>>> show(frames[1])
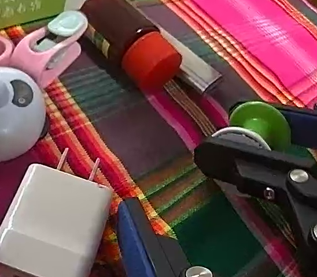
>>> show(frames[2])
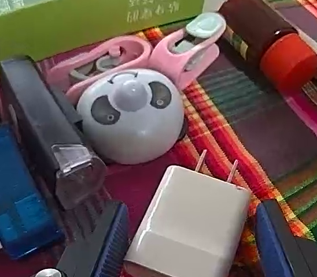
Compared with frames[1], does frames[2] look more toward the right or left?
left
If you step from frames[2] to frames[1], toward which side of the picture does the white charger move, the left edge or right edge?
left edge
